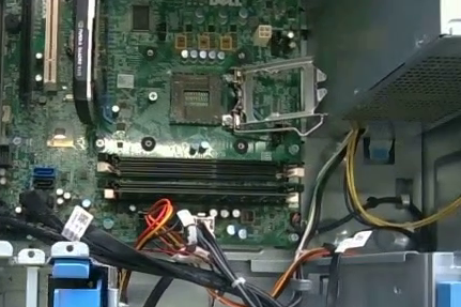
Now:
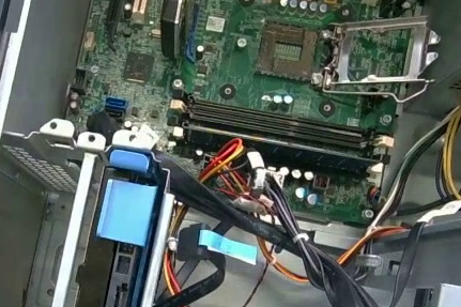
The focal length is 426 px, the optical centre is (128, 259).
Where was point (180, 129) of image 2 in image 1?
[110, 191]
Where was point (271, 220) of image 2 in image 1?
[209, 268]
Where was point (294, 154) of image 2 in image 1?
[220, 198]
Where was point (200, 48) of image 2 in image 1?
[115, 108]
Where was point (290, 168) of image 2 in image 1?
[218, 209]
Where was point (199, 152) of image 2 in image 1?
[132, 208]
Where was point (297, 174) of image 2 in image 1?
[226, 214]
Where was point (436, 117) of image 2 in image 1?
[336, 138]
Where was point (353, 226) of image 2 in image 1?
[283, 249]
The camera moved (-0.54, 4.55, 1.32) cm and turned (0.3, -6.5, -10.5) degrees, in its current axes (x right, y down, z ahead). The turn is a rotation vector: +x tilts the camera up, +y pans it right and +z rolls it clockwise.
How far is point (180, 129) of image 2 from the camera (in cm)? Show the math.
Match in image 1: (110, 191)
Lens distortion: small
With the camera's turn undone = (110, 191) rotated by (-0.3, 6.5, 10.5) degrees = (171, 195)
Shift in y = 195 - 129 = 66 px
Pixels from centre = 195 - 259 = -64 px
Depth = (focal length · move down - pixels from centre · move ahead) / shift = (426 · 4.55 - (-64) · 1.32) / 66 = (1938.3 - (-84.48)) / 66 = 2022.78 / 66 = 30.6 cm
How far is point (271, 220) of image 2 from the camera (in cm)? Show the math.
Match in image 1: (209, 268)
Lens distortion: small
With the camera's turn undone = (209, 268) rotated by (-0.3, 6.5, 10.5) degrees = (257, 290)
Shift in y = 290 - 220 = 70 px
Pixels from centre = 290 - 259 = 31 px
Depth = (focal length · move down - pixels from centre · move ahead) / shift = (426 · 4.55 - 31 · 1.32) / 70 = (1938.3 - 40.92) / 70 = 1897.38 / 70 = 27.1 cm
